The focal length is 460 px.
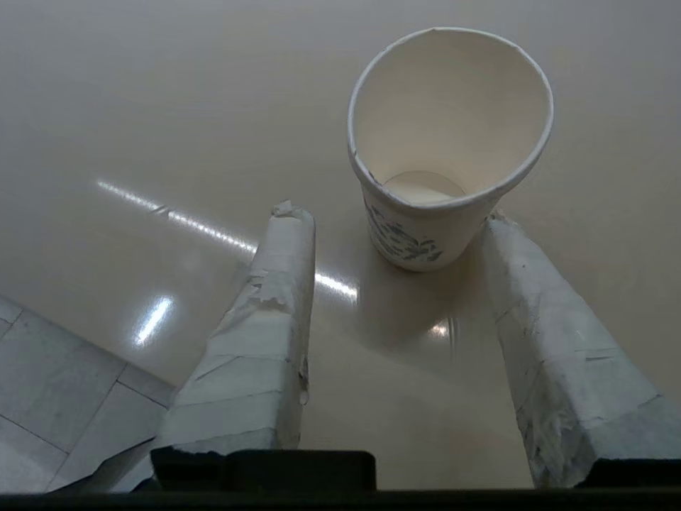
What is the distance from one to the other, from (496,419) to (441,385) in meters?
0.027

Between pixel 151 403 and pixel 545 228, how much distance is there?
1095mm

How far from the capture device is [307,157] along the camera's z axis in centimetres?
26.2

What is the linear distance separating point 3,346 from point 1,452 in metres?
0.255

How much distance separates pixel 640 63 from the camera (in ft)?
0.900

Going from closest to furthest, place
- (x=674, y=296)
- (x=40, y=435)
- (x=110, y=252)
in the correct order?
1. (x=674, y=296)
2. (x=110, y=252)
3. (x=40, y=435)

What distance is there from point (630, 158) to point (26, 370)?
1.358 metres

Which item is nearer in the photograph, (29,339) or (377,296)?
(377,296)

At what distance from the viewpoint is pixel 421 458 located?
7.66 inches

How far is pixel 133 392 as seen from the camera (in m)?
1.120

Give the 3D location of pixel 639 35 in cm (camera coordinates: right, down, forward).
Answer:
(19.1, -14.1, 28.4)

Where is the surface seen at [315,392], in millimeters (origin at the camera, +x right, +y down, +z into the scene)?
(-11, 62, 209)

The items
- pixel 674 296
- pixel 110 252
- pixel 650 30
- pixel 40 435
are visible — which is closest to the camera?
pixel 674 296

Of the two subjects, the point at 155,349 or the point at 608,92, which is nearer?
the point at 155,349

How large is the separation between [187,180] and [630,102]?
0.856 feet

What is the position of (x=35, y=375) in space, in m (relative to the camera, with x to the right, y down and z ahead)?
(-0.752, 0.297, 1.162)

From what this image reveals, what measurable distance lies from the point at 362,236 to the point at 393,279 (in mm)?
28

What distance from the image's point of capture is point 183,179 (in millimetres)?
262

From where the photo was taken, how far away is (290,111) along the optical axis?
0.276 metres

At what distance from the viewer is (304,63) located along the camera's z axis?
11.46 inches

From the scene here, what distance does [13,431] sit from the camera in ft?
3.680

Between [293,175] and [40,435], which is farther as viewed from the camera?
[40,435]

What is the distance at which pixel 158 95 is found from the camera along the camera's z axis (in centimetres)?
28.9
